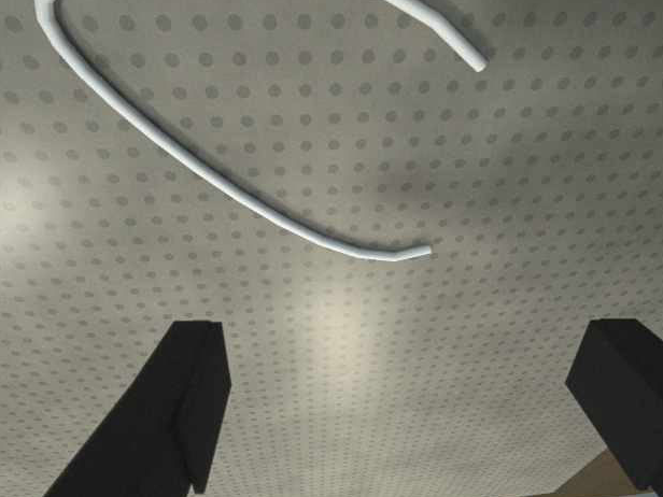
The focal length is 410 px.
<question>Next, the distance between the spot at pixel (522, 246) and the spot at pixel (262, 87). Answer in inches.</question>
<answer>7.3</answer>
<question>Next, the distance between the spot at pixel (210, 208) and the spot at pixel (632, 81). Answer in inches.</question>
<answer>8.3</answer>
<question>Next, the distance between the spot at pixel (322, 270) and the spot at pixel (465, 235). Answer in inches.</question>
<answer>3.5</answer>
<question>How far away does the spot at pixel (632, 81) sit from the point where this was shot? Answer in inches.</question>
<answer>7.5</answer>
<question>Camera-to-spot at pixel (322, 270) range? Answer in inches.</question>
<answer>9.8</answer>
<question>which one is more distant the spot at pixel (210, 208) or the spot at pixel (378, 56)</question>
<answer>spot at pixel (210, 208)</answer>
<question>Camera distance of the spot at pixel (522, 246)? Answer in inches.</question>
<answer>10.1</answer>
